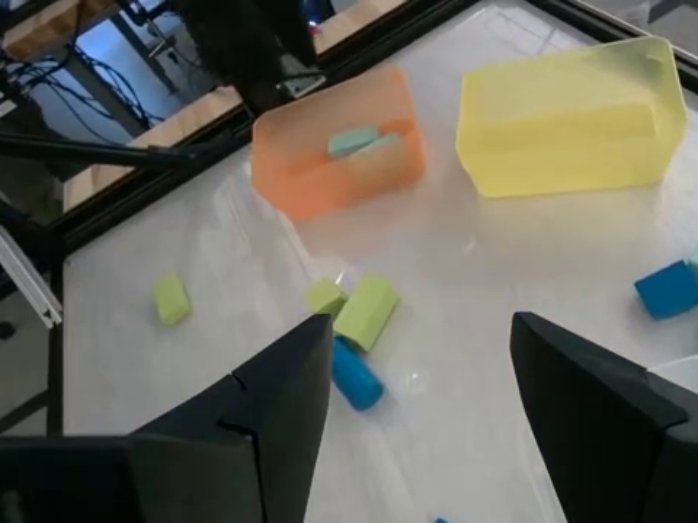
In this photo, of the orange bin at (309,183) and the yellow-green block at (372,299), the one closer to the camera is the yellow-green block.
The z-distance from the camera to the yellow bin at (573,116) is 48.1cm.
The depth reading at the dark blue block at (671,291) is 34.5cm.
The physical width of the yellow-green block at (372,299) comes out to 4.0cm.
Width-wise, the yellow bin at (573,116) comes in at 18.5cm.
